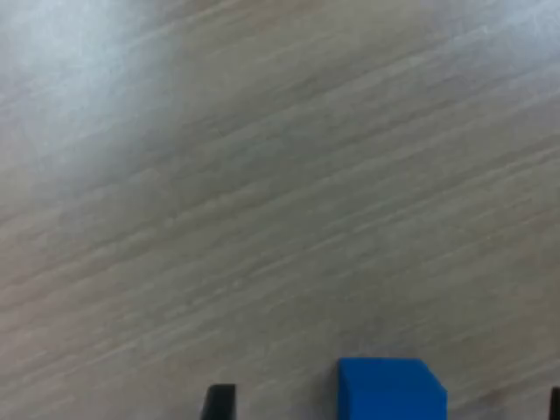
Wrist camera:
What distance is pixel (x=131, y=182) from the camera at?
16.4 centimetres
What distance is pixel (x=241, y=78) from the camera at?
16.3 centimetres
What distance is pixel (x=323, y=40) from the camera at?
16.2 centimetres
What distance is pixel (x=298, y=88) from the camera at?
16.3 centimetres
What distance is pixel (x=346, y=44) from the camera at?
16.2 centimetres
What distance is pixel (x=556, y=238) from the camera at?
16.5 centimetres
